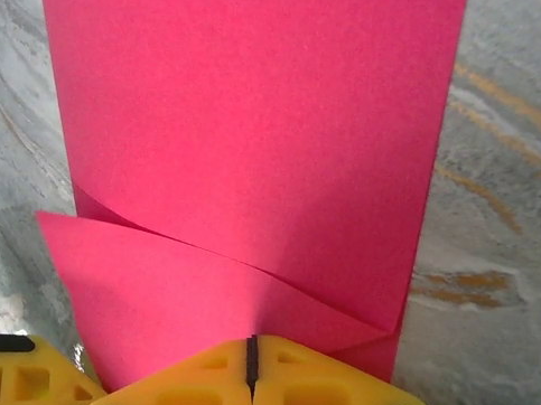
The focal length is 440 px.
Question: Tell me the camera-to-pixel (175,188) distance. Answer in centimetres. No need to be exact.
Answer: About 10 centimeters.

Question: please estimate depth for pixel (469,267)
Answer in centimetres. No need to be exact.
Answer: About 6 centimeters.

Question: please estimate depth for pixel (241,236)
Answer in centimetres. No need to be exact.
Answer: About 9 centimeters.

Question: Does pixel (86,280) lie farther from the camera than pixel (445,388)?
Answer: Yep.

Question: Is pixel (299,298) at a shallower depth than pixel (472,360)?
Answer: Nope.

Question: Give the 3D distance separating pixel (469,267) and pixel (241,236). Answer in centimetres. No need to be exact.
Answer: About 5 centimeters.

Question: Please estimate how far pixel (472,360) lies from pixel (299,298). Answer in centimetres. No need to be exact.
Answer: About 3 centimeters.

